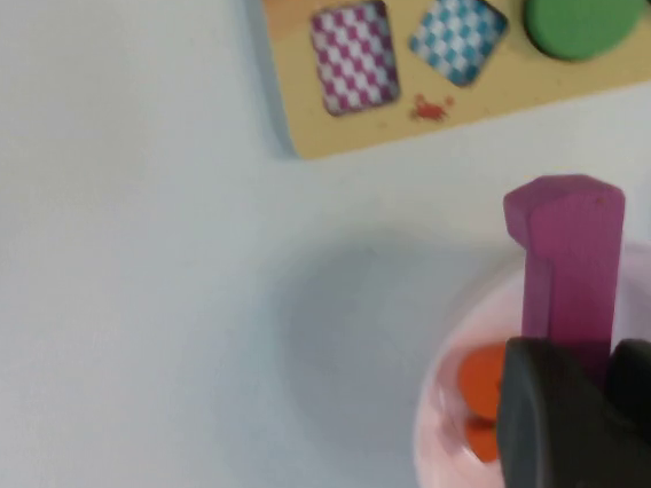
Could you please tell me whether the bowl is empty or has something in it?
Has something in it
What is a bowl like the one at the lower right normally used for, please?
Holding food or small items
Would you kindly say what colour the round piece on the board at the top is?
Green
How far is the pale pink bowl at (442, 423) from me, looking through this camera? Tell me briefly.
24.0 cm from the camera.
